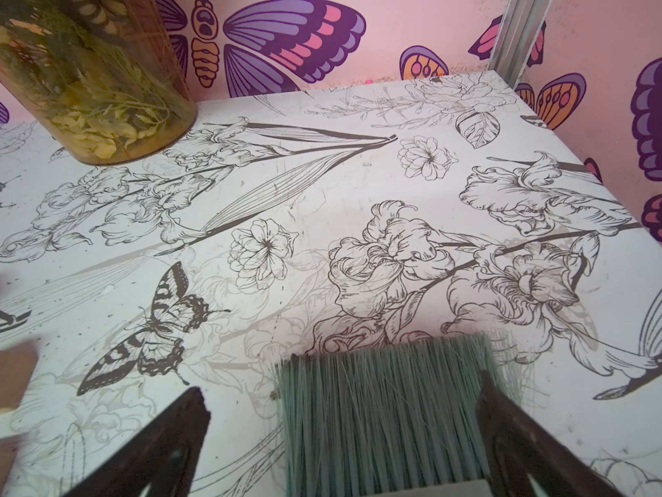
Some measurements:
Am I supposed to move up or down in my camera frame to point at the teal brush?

down

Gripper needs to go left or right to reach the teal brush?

right

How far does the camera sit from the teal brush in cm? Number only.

14

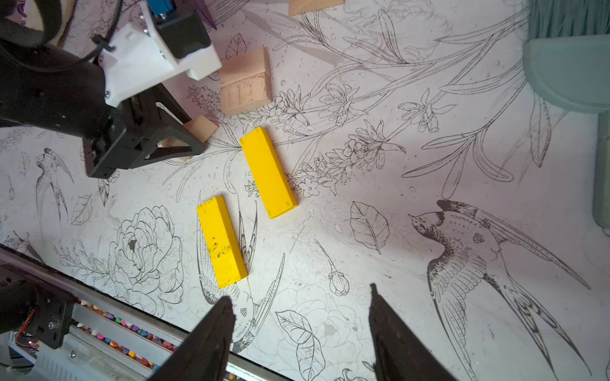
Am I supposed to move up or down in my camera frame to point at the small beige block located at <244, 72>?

up

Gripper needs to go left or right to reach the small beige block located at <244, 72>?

left

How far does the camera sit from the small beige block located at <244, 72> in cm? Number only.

25

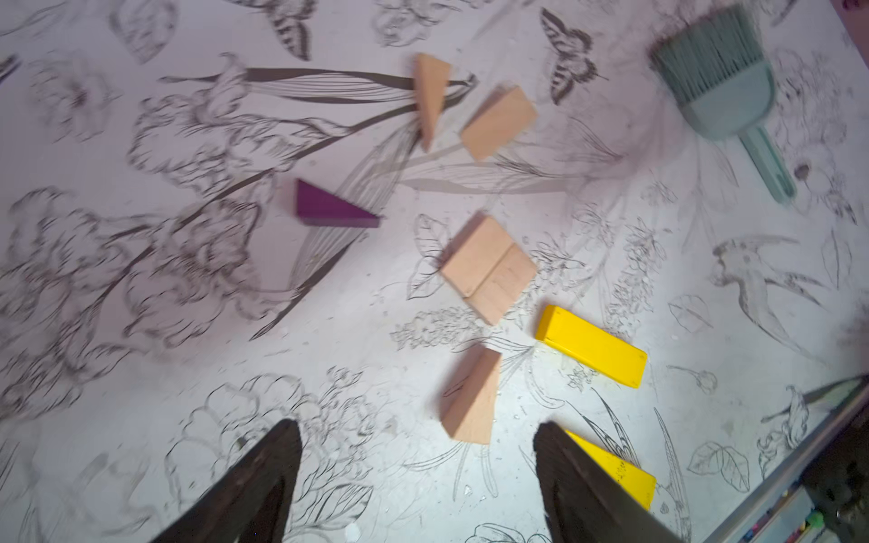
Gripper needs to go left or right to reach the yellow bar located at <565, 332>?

right

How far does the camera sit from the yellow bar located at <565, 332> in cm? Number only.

25

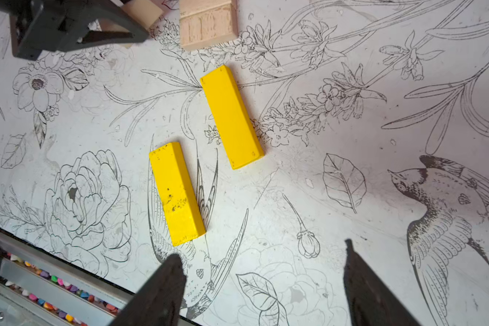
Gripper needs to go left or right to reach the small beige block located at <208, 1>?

left

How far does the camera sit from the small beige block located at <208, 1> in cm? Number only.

25

